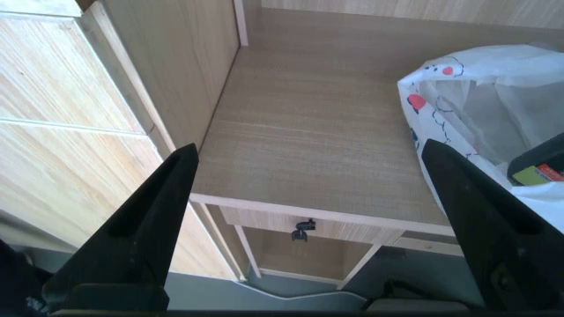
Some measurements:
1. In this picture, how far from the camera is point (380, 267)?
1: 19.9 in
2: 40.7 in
2
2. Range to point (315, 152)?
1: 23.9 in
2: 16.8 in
2
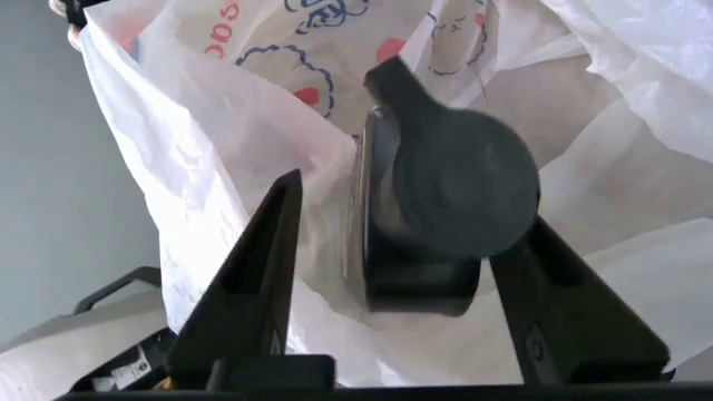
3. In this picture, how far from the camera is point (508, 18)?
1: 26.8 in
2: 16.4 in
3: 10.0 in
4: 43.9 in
3
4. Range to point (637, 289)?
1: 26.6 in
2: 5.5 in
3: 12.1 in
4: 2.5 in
2
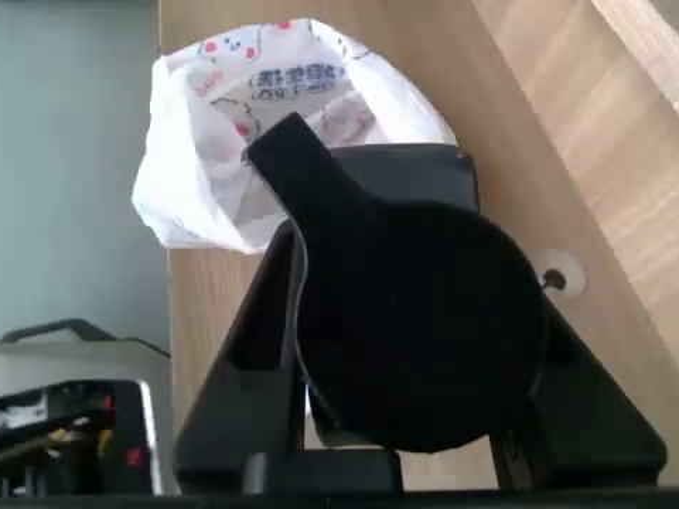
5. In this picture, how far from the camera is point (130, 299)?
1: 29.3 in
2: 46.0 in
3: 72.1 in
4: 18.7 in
2
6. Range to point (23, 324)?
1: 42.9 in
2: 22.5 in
1
